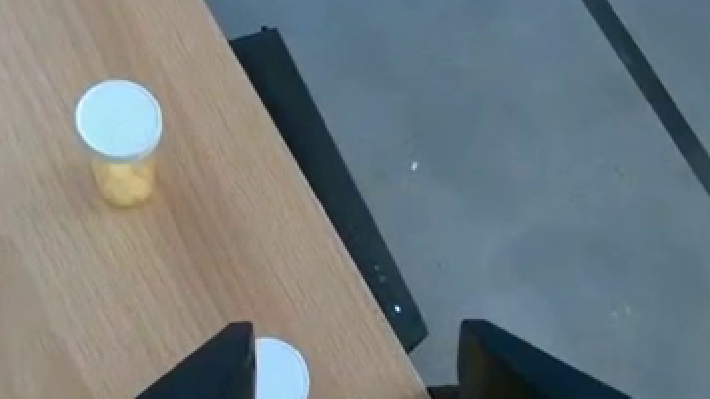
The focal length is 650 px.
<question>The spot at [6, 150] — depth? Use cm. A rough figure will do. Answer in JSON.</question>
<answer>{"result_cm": 25}</answer>
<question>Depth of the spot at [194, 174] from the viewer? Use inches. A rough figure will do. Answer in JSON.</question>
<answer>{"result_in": 11}</answer>
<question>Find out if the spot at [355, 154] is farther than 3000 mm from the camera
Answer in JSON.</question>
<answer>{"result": false}</answer>
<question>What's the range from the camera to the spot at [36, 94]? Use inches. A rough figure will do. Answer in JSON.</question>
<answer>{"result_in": 10}</answer>
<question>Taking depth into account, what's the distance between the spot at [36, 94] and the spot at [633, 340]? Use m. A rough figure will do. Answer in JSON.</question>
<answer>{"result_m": 1.49}</answer>
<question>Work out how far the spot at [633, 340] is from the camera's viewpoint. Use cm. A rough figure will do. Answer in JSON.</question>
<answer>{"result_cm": 149}</answer>
